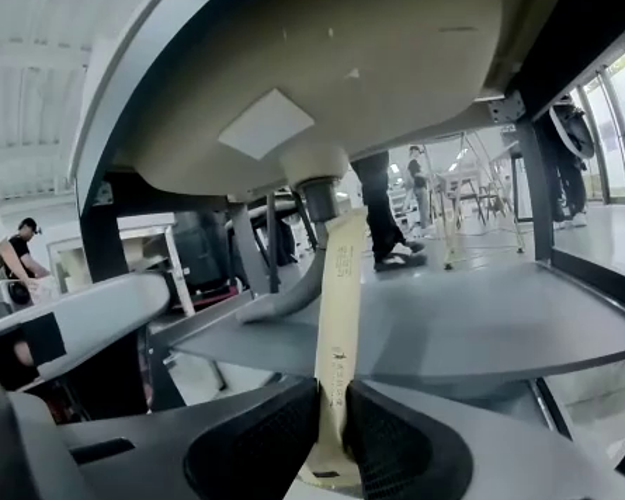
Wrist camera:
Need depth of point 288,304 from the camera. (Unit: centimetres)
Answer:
29.2 centimeters
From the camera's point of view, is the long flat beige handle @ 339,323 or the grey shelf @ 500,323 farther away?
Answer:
the grey shelf
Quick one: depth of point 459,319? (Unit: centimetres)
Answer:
17.7 centimeters
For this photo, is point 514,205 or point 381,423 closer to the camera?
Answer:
point 381,423
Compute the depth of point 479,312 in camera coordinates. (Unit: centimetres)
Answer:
17.7 centimeters
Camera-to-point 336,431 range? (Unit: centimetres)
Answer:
8.5 centimeters
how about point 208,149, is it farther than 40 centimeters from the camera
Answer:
no
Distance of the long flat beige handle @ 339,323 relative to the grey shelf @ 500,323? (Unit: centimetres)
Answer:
16.8 centimeters
